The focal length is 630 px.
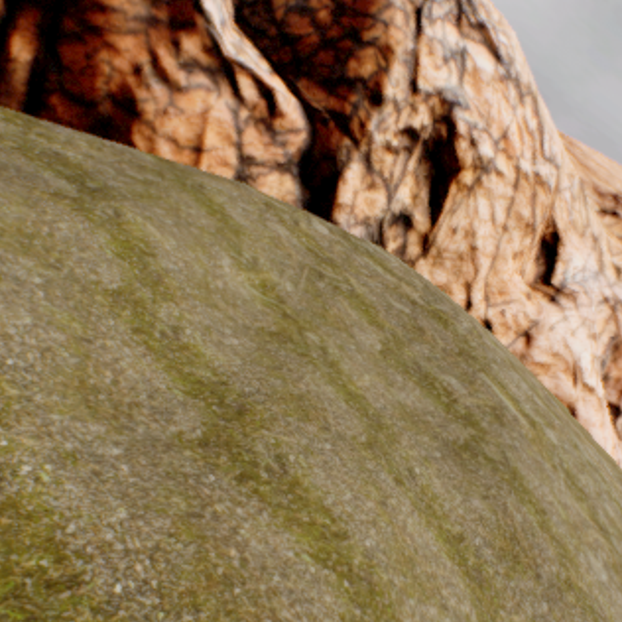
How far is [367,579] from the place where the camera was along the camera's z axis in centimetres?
645

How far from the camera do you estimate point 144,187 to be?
14.5 metres

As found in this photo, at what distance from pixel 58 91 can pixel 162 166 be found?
599 cm

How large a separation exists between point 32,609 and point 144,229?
853 centimetres

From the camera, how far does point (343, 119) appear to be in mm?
21636

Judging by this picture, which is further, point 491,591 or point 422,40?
point 422,40

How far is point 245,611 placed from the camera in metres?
5.10

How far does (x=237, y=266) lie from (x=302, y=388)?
4.19 m

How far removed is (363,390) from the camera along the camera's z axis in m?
11.7

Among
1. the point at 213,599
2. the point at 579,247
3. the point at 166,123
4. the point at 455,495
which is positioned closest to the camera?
the point at 213,599

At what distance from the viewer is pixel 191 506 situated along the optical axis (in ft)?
20.4

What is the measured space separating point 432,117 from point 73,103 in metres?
11.3

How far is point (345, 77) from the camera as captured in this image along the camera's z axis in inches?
872

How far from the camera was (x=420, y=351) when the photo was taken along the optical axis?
15254 millimetres

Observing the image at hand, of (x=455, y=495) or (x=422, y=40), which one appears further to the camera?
(x=422, y=40)

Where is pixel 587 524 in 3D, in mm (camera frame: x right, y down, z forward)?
(6027, 4624, 12463)

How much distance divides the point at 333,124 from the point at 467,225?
680 cm

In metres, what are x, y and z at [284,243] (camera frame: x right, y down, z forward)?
(-0.54, -1.58, 16.61)

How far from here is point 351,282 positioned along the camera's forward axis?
17.0 m

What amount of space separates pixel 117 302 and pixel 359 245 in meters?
12.5

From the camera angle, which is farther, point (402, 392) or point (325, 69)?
point (325, 69)

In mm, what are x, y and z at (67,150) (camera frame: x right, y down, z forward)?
(-4817, -3121, 14847)

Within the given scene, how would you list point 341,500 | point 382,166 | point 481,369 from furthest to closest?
point 382,166 > point 481,369 > point 341,500
